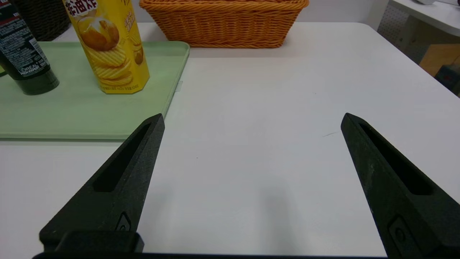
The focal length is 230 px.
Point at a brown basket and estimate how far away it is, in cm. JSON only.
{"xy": [211, 23], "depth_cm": 41.6}
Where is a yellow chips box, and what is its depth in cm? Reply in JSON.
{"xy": [102, 19], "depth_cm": 26.7}
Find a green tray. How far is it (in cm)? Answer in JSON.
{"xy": [72, 112], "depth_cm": 30.7}
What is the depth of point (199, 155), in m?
0.251
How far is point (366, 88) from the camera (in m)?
0.349
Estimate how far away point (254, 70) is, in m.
0.392
